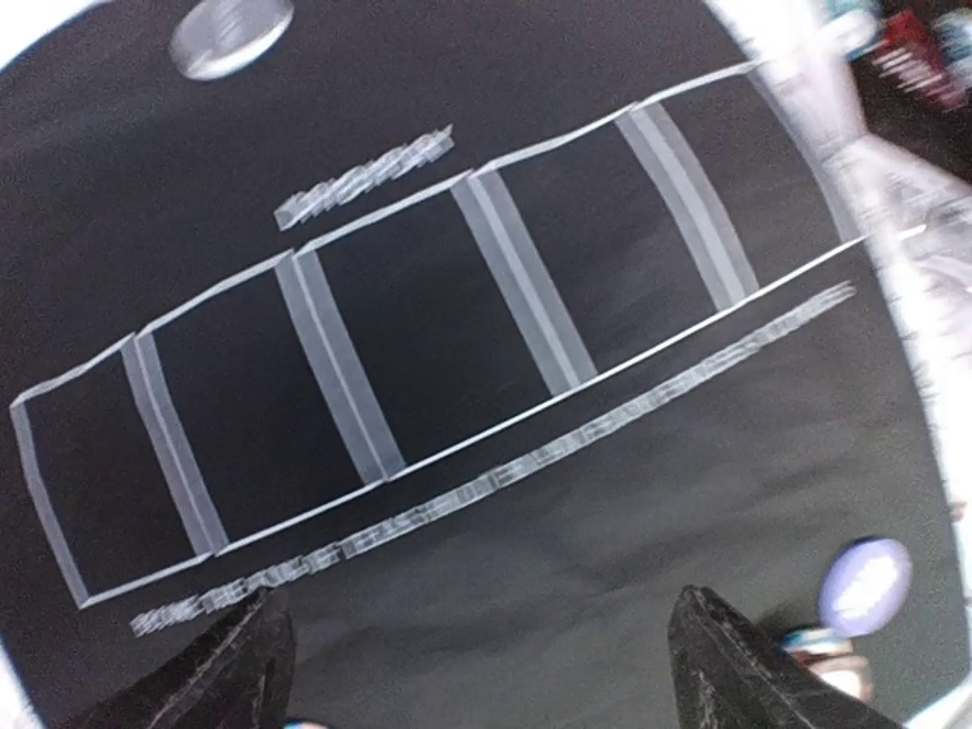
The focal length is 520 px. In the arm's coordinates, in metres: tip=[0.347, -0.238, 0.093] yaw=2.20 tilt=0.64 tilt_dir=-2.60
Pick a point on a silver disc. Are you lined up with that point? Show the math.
Silver disc: at (224, 34)
Where the gripper would land if it went straight down: (468, 548)
Gap right in the image ~ -0.126 m
Gap up in the image ~ 0.235 m
Image right, in the arm's axes = (cos(yaw), sin(yaw)) = (cos(2.20), sin(2.20)) = (-0.589, 0.808)
Image up, in the arm's axes = (-sin(yaw), cos(yaw)) = (-0.808, -0.589)
Move = gap right * image right + gap up * image up = -0.126 * (-0.589, 0.808) + 0.235 * (-0.808, -0.589) = (-0.116, -0.240) m
Target = tip + move = (0.347, -0.238) + (-0.116, -0.240) = (0.231, -0.478) m
Length of the move = sqrt((-0.116)**2 + (-0.240)**2) = 0.267 m
Lined up (within 0.02 m)? 0.267 >= 0.02, so no
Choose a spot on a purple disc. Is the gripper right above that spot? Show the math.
Purple disc: at (866, 585)
Where the gripper would land if it went straight down: (468, 548)
Gap right in the image ~ 0.180 m
Gap up in the image ~ -0.036 m
Image right, in the arm's axes = (cos(yaw), sin(yaw)) = (cos(2.20), sin(2.20)) = (-0.589, 0.808)
Image up, in the arm's axes = (-sin(yaw), cos(yaw)) = (-0.808, -0.589)
Move = gap right * image right + gap up * image up = 0.180 * (-0.589, 0.808) + (-0.036) * (-0.808, -0.589) = (-0.077, 0.167) m
Target = tip + move = (0.347, -0.238) + (-0.077, 0.167) = (0.270, -0.071) m
Length of the move = sqrt((-0.077)**2 + 0.167**2) = 0.184 m
Lined up (within 0.02 m)? 0.184 >= 0.02, so no
